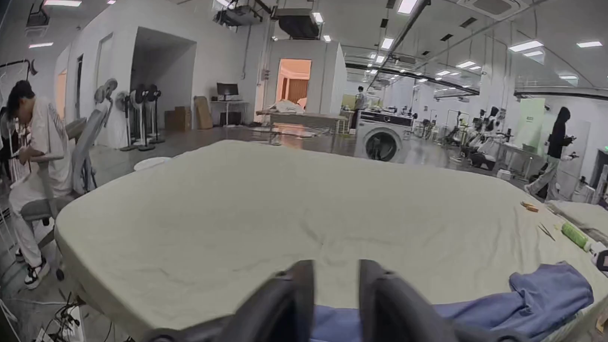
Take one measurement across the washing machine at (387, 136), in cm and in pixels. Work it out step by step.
Actual size ≈ 60.1 cm
Opposite edges: (356, 132), (409, 140)
Size in pixels = √((409 − 356)² + (140 − 132)²) = 54 px
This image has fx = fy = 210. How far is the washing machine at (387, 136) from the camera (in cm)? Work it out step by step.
Depth = focal length × actual size / size in pixels = 210 × 60.1 / 54 = 233.7 cm
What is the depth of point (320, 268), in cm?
37.5
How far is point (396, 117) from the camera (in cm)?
220.8
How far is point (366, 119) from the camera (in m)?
2.239
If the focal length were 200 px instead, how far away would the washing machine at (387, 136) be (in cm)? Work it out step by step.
Depth = focal length × actual size / size in pixels = 200 × 60.1 / 54 = 222.6 cm
